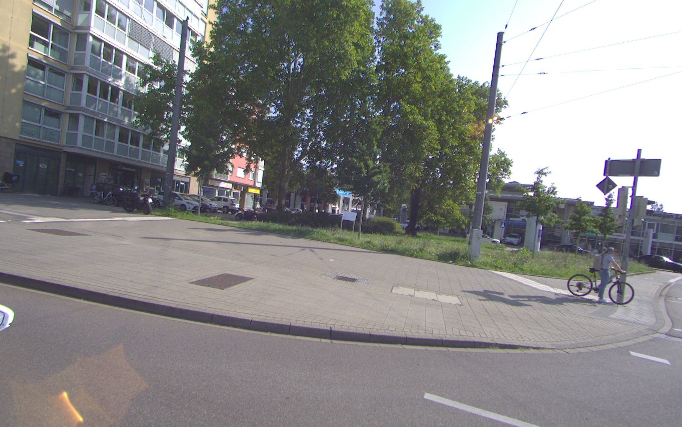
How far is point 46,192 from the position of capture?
2433cm

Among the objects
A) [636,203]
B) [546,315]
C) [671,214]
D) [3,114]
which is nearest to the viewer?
[546,315]

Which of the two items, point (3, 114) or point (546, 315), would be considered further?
point (3, 114)

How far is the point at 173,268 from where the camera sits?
719 centimetres

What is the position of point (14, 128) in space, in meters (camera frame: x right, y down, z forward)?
(-20.51, -5.64, 21.91)

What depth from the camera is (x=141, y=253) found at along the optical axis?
854cm

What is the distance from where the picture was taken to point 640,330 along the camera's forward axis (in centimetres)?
756

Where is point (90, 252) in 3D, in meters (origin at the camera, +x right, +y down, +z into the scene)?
(-5.56, 0.63, 7.72)

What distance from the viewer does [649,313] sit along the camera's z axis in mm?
9970

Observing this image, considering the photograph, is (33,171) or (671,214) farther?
(671,214)

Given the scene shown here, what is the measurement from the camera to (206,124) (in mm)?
19083

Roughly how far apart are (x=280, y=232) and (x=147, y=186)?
22.7m

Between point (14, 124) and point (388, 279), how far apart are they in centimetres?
2613

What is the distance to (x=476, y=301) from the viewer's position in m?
8.15

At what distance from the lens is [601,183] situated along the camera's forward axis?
444 inches

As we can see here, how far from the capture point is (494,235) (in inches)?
2266

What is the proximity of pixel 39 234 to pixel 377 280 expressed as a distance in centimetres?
918

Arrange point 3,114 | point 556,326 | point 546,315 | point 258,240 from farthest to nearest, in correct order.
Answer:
point 3,114 > point 258,240 > point 546,315 > point 556,326

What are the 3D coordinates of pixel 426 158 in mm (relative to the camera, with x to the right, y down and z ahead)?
(6540, -4800, 27326)

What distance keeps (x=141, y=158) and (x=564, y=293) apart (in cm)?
3177

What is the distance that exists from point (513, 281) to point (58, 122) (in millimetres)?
30087

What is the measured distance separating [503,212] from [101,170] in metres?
53.9

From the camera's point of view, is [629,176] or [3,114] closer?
[629,176]
